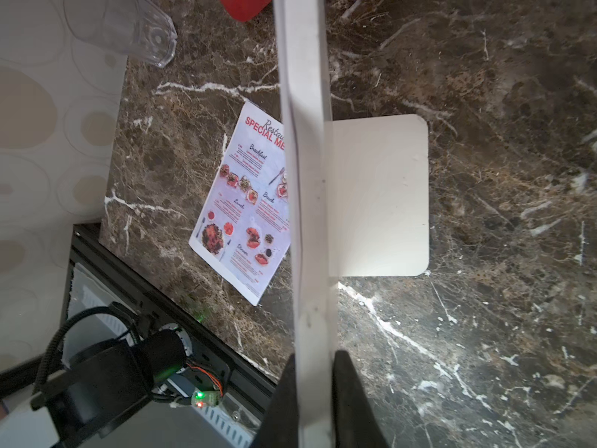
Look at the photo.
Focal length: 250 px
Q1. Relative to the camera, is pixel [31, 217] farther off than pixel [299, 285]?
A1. yes

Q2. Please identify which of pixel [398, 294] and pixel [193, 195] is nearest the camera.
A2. pixel [398, 294]

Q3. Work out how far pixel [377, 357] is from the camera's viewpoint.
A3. ~275 mm

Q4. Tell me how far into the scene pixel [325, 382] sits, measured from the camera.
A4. ~70 mm

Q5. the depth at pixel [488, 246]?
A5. ~217 mm

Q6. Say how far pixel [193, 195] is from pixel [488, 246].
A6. ~366 mm

